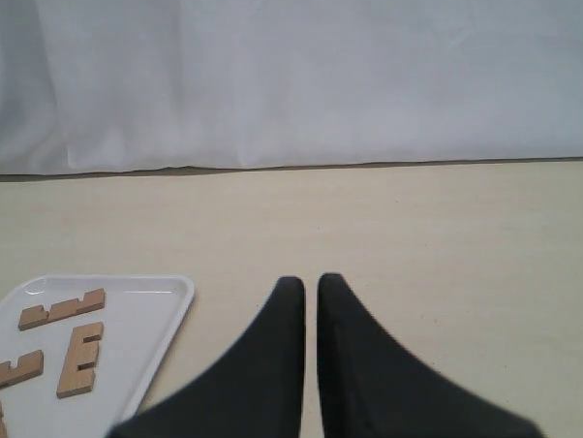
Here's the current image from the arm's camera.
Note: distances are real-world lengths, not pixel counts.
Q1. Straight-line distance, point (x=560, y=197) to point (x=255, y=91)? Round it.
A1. 40 centimetres

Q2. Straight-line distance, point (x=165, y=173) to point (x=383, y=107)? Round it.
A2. 34 centimetres

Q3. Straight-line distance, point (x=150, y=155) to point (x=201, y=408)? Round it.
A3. 69 centimetres

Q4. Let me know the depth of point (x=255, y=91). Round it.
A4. 64 centimetres

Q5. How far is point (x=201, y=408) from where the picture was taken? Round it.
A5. 6 centimetres

